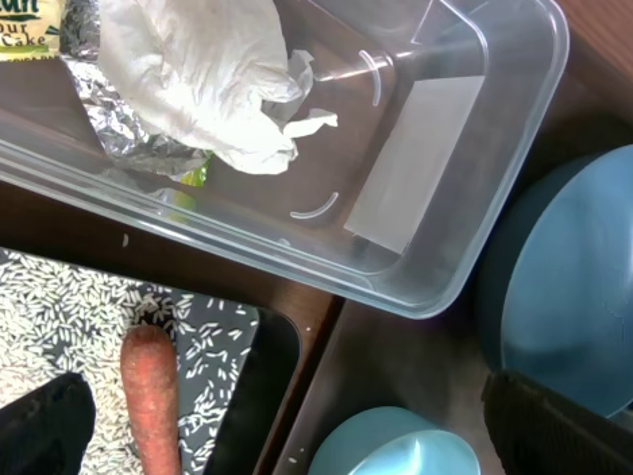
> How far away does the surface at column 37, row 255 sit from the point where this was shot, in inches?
Maybe 7.8 inches.
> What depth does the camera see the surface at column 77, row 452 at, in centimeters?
The surface at column 77, row 452 sits about 8.7 centimeters away.
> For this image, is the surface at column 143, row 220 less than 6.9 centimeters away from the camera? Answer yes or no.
No
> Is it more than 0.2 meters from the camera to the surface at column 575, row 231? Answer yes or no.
Yes
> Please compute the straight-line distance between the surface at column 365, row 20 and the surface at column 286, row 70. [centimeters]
About 10.4 centimeters.
